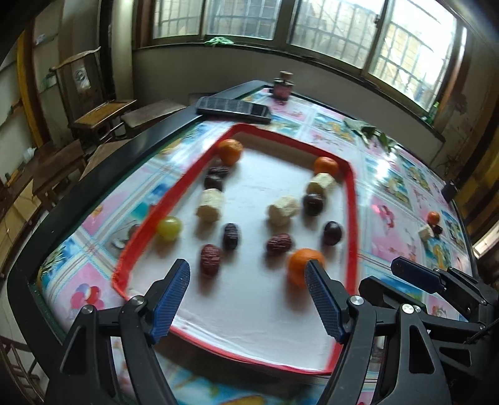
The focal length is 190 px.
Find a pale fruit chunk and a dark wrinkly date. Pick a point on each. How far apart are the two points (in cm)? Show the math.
Pale fruit chunk: at (208, 211), depth ≈ 18.9 cm
Dark wrinkly date: at (279, 244), depth ≈ 18.0 cm
Gap in the image plane ≈ 7.6 cm
Depth gap = 18.9 − 18.0 = 0.9 cm
Straight-line distance = √(gap in the image plane² + depth gap²) = √(7.6² + 0.9²) = 7.7 cm
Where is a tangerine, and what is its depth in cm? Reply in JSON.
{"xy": [297, 263], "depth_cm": 16.1}
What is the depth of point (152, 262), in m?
0.165
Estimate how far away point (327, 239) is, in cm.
19.7
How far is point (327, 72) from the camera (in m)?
0.899
